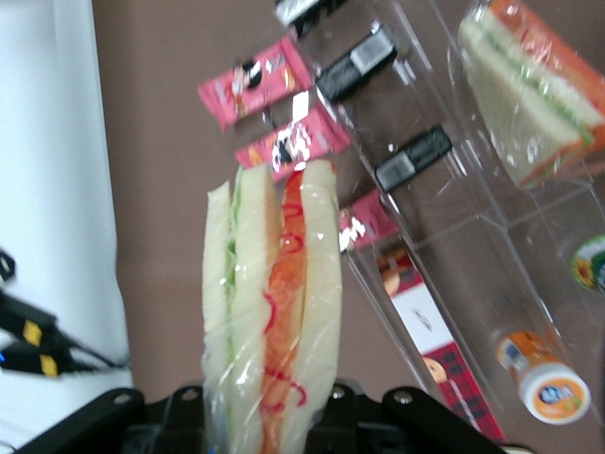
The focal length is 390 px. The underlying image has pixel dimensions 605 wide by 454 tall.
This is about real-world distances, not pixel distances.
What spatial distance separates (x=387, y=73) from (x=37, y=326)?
0.604 m

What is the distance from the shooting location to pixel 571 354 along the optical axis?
51.0cm

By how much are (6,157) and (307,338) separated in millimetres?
637

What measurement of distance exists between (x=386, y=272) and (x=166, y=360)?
0.391 m

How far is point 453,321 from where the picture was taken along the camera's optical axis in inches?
20.62

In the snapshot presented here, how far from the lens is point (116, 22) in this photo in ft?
1.629

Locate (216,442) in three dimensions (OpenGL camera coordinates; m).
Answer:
(-0.023, -0.058, -0.104)

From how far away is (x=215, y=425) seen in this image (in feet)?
0.346

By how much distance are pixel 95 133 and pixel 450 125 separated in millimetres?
470

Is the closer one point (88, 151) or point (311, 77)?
point (311, 77)

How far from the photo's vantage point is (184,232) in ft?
1.817

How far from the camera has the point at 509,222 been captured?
1.585 ft

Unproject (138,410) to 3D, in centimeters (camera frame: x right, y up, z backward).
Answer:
(-4.4, -4.9, -10.3)

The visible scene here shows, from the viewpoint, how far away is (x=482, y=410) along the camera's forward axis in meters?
0.431

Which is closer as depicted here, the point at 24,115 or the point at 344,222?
the point at 344,222

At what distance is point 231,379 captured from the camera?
10.4 centimetres

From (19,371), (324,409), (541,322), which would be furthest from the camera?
(19,371)

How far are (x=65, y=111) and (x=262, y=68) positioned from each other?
30.1 cm

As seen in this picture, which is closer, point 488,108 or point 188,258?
point 488,108

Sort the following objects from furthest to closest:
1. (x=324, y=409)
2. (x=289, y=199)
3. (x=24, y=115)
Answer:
(x=24, y=115) > (x=289, y=199) > (x=324, y=409)

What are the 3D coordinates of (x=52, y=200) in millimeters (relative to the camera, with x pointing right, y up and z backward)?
(-364, 38, -563)

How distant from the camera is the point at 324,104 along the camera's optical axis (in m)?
0.438

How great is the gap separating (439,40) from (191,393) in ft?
1.531
